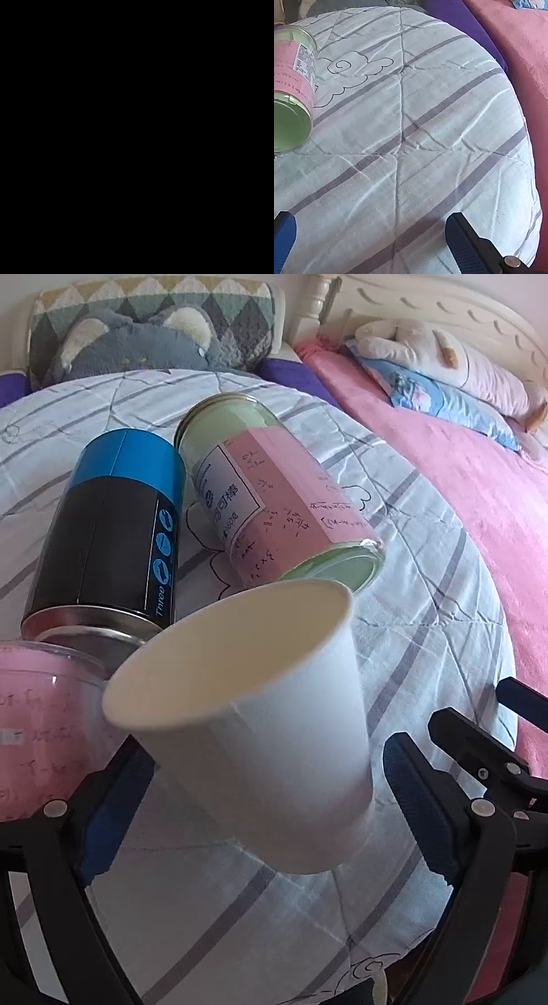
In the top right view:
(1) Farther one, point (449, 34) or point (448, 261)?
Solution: point (449, 34)
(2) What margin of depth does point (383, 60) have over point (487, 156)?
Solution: 0.087 m
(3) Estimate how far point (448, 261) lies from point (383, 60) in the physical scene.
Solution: 0.199 m
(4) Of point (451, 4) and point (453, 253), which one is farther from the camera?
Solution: point (451, 4)
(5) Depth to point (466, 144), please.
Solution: 0.155 m
